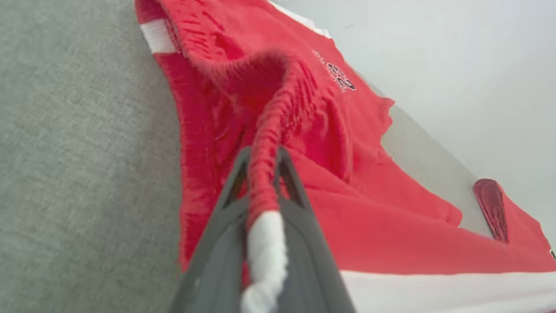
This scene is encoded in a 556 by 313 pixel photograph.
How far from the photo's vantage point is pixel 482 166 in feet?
2.709

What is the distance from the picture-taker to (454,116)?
71.9 centimetres

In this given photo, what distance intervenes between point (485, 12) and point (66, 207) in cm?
65.9

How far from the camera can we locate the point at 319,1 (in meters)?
0.552

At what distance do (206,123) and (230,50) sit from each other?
0.047 metres

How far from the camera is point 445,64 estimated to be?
24.96 inches

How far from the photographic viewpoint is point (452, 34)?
0.592 meters

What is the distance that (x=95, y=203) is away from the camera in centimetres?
13.6

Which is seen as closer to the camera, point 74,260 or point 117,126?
point 74,260

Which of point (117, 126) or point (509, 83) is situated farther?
point (509, 83)

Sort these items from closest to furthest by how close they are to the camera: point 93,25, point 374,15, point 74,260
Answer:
point 74,260 → point 93,25 → point 374,15

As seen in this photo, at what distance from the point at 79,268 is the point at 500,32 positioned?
0.698 meters

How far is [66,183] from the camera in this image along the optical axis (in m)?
0.132

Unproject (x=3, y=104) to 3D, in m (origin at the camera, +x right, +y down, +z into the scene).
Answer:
(-0.108, -0.020, 0.127)

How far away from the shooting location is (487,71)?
645 mm

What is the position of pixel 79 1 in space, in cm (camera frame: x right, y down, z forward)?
(-10.5, -8.2, 17.1)

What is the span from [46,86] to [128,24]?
0.067 m

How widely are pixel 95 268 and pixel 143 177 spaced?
0.143 feet

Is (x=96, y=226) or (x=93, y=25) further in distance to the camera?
(x=93, y=25)

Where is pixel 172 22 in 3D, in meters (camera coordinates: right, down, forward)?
(-0.058, -0.073, 0.183)

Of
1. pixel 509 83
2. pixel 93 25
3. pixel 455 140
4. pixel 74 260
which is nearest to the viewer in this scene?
pixel 74 260

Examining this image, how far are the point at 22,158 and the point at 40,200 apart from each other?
0.018 meters

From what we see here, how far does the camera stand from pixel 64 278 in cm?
11.9
